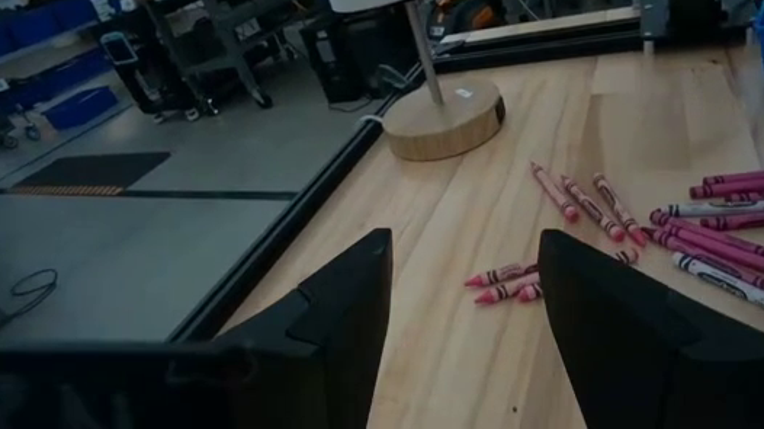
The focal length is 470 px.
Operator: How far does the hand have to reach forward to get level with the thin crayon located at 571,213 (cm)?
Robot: 23.8 centimeters
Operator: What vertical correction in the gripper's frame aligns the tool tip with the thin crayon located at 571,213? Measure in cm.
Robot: down 10.0 centimeters
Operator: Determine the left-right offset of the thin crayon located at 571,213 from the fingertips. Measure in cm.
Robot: right 10.2 centimeters
